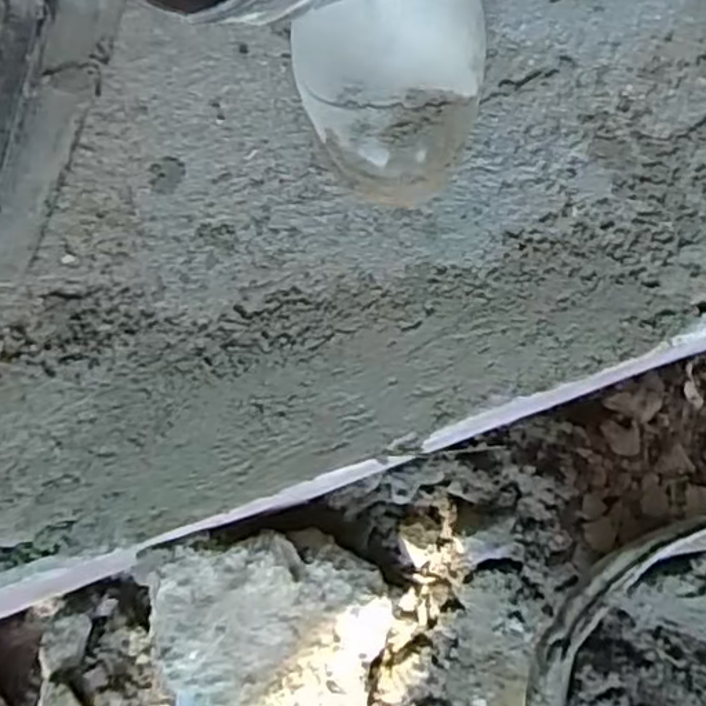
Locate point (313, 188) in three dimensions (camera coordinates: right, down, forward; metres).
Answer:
(-0.023, -0.098, 0.474)

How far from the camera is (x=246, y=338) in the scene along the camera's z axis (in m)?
0.467

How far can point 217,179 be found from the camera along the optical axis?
483mm

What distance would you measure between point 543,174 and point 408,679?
40.3cm

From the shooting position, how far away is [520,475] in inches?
24.74

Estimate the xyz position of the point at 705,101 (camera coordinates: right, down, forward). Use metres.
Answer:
(0.212, -0.150, 0.450)

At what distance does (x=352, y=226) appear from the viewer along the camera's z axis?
46.9 cm

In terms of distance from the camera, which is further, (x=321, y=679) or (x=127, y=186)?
(x=321, y=679)

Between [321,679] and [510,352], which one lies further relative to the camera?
[321,679]

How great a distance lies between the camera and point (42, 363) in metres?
0.480

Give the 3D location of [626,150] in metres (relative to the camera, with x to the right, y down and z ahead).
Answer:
(0.162, -0.119, 0.452)

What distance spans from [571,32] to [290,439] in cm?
29.6

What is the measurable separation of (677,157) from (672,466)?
27.7 cm

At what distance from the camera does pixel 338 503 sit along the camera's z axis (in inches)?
25.03

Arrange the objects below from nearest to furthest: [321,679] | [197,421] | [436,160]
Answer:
[436,160] → [197,421] → [321,679]

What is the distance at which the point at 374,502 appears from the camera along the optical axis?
652 mm

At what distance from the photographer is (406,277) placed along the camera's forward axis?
46.0 cm

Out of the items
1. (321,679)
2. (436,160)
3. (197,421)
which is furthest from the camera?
(321,679)

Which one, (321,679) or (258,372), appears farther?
(321,679)

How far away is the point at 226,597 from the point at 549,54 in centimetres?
38.9

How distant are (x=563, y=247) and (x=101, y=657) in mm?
493

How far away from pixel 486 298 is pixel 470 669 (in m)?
0.331

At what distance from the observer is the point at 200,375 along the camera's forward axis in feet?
1.535
